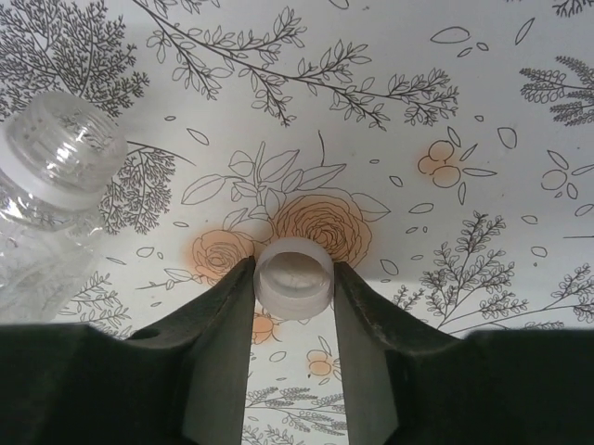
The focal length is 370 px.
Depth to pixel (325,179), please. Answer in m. 0.133 m.
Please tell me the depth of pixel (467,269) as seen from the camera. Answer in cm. 14.5 cm.
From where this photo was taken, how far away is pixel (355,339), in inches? 3.5 in.
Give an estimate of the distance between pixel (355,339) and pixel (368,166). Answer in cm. 6.4 cm.
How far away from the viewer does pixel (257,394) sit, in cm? 18.8 cm.
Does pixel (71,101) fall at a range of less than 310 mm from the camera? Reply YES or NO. YES.
